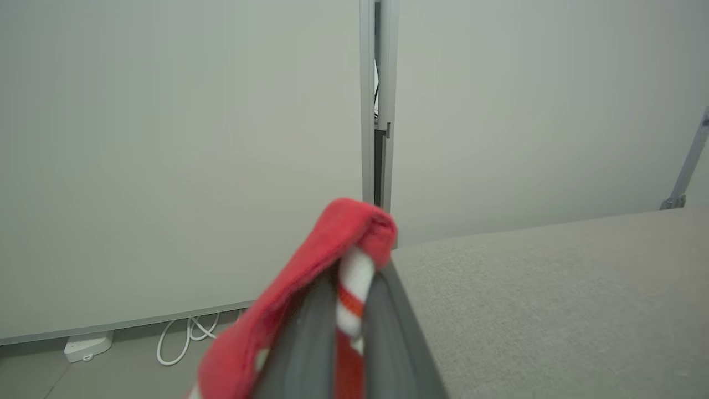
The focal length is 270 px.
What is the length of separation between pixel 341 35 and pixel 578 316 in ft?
1.820

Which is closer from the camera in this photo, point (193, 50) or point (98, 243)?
point (193, 50)

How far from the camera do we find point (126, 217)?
1.781ft

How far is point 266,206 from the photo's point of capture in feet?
1.984

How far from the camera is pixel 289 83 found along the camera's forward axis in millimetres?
523

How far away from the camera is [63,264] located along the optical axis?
54.7cm

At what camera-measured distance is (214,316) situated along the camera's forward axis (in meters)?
0.735

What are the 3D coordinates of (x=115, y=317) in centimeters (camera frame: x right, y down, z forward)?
(-56.0, 28.3, 61.8)

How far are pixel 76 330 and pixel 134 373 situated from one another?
183 mm

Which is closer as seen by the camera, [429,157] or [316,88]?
[316,88]

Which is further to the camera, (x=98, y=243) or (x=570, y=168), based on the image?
(x=570, y=168)

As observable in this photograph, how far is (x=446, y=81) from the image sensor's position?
589 mm

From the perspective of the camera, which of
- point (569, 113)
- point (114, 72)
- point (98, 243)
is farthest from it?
point (569, 113)

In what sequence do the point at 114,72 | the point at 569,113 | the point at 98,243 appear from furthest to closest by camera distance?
the point at 569,113 → the point at 98,243 → the point at 114,72

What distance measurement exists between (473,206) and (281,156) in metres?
0.525

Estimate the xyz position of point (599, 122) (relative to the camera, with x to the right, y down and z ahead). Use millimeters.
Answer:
(687, -209, 723)

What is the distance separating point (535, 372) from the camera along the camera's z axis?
0.710 feet

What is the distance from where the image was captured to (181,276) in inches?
24.41

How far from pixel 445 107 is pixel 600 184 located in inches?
24.60

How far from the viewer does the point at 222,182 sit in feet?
1.847

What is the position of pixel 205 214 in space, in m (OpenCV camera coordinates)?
(-0.316, 0.035, 0.579)

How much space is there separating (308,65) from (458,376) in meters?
0.531

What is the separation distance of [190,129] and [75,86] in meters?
0.193
